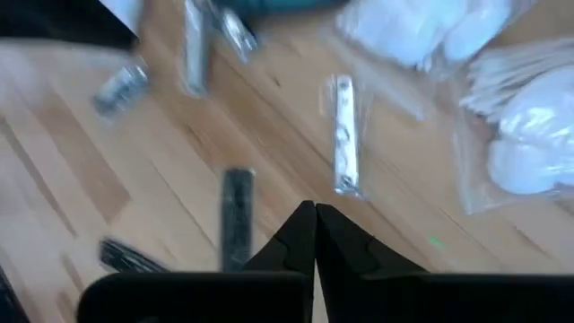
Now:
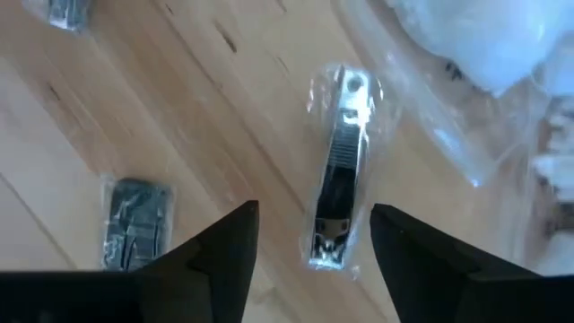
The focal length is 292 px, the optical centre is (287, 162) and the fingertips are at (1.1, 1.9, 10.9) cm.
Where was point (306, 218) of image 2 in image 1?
[331, 169]
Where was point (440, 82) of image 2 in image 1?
[391, 73]
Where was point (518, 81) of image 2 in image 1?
[432, 57]
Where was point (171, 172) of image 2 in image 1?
[253, 161]
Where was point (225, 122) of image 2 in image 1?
[280, 125]
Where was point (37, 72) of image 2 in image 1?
[183, 122]
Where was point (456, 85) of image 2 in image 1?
[402, 73]
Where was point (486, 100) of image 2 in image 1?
[423, 77]
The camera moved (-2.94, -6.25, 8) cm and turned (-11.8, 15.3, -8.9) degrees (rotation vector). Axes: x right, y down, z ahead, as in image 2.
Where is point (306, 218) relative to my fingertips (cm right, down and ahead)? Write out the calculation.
Same point in image 1: (331, 169)
Lens distortion: small
With the camera's turn undone = (331, 169) rotated by (11.8, -15.3, 8.9) degrees = (256, 109)
Parallax in y = 109 - 218 = -109 px
Pixels from centre = 109 - 162 = -53 px
Depth = (focal length * move down - pixels from centre * move ahead) / parallax = (292 * (-6.25) - (-53) * 8) / (-109) = (-1825 - (-424)) / (-109) = -1401 / (-109) = 12.9 cm
Right of the camera = (x - centre x) * depth / focal length = (306 - 287) * 12.9 / 292 = 0.8 cm
Down from the camera = (y - centre y) * depth / focal length = (218 - 162) * 12.9 / 292 = 2.5 cm
From the fingertips = (right, down, depth) - fingertips = (0.8, 2.5, 12.9) - (1.1, 1.9, 10.9) = (-0.3, 0.6, 2.0) cm
Between the fingers? no
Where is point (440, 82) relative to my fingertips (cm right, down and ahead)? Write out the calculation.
Same point in image 1: (391, 73)
Lens distortion: small
With the camera's turn undone = (391, 73) rotated by (11.8, -15.3, 8.9) degrees = (331, 22)
Parallax in x = 331 - 440 = -109 px
Pixels from centre = 331 - 287 = 44 px
Depth = (focal length * move right - pixels from centre * move ahead) / parallax = (292 * (-2.94) - 44 * 8) / (-109) = (-858.48 - 352) / (-109) = -1210.48 / (-109) = 11.1 cm
Right of the camera = (x - centre x) * depth / focal length = (440 - 287) * 11.1 / 292 = 5.8 cm
Down from the camera = (y - centre y) * depth / focal length = (82 - 162) * 11.1 / 292 = -3.0 cm
From the fingertips = (right, down, depth) - fingertips = (5.8, -3.0, 11.1) - (1.1, 1.9, 10.9) = (4.7, -4.9, 0.2) cm
Between the fingers? no
